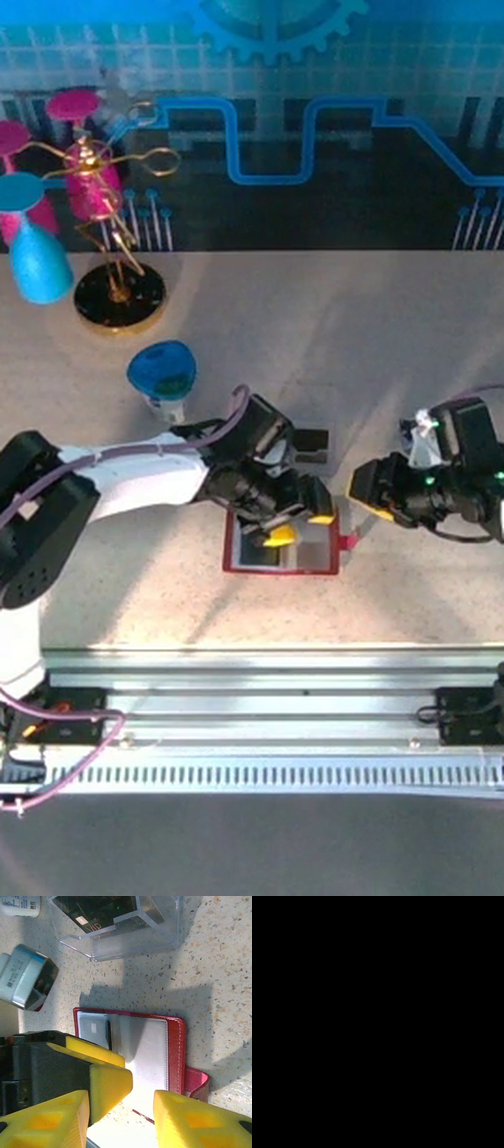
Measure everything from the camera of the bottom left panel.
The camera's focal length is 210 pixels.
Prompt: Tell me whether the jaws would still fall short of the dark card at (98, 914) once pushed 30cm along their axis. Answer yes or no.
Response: no

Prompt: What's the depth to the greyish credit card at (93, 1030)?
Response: approx. 23.1cm

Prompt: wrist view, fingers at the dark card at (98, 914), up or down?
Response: up

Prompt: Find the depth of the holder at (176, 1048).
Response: approx. 16.4cm

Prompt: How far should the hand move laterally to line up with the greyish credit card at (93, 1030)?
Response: left by 3.0cm

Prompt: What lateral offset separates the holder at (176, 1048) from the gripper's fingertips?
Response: right by 4.5cm

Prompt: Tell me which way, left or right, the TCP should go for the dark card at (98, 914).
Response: left

